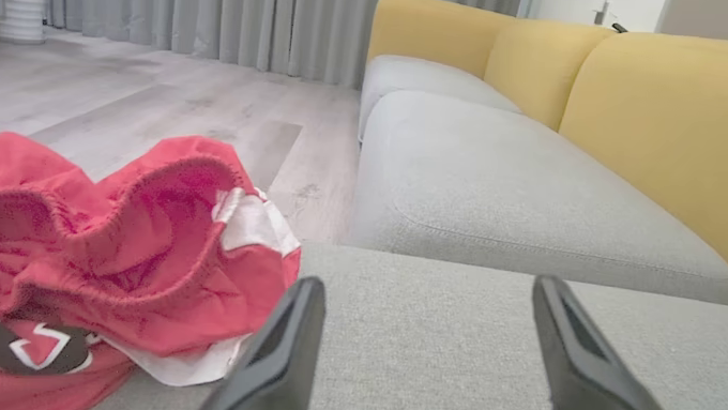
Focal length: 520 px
For this image, determine the depth of the point at (352, 44). Use m.

3.72 metres.

Which one is farther, camera-wise: the point at (687, 401) or the point at (396, 60)?

The point at (396, 60).

What's the camera's distance to the point at (472, 11), in m?

2.91 metres.

Quick one: depth of the point at (56, 270), in m?

0.23 metres.

